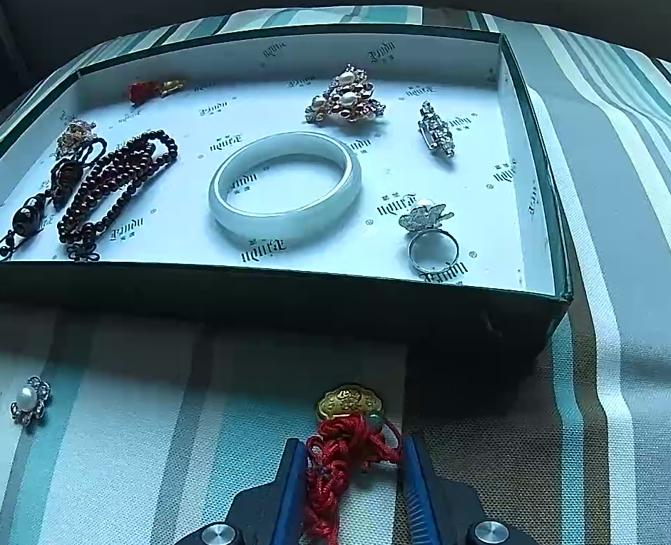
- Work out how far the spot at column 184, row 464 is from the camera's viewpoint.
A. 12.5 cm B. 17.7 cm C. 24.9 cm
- A
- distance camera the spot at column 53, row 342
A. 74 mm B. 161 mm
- B
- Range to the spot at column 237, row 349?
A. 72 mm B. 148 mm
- B
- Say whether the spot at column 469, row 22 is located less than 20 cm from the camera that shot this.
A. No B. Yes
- A
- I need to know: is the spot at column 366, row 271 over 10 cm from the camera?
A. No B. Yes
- B
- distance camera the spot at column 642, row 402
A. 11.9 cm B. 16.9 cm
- A
